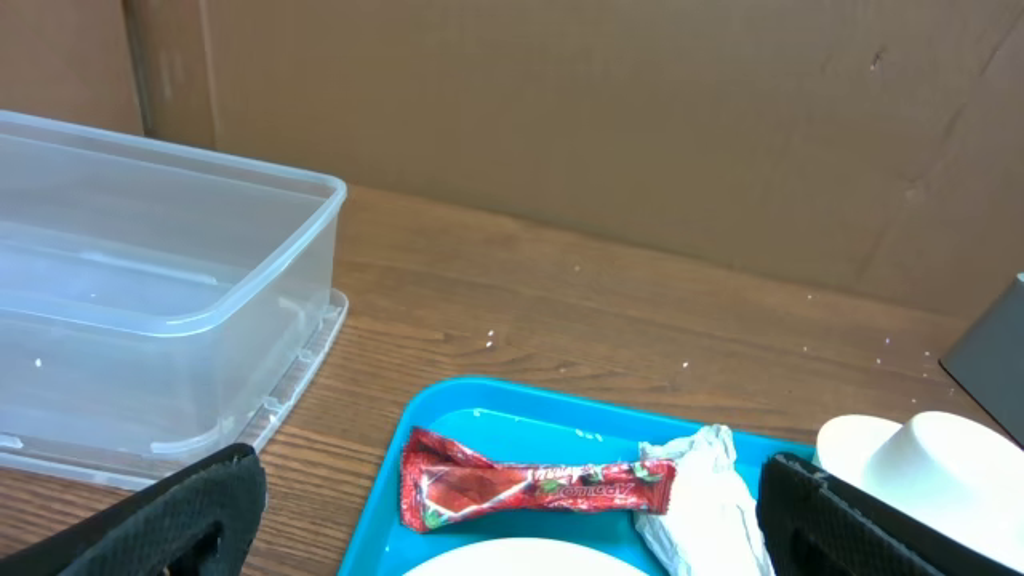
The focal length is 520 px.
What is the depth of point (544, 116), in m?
0.559
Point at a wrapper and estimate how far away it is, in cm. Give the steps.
Pixel: (536, 482)
Edge pixels: (403, 477), (666, 511)
Size in the image = √((666 − 403)² + (511 − 477)²) = 265 px
True size ≈ 13.3 cm
Distance = focal length × true size ÷ size in the image = 520 × 13.3 ÷ 265 = 26.1 cm
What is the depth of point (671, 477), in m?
0.250
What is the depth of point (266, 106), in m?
0.596
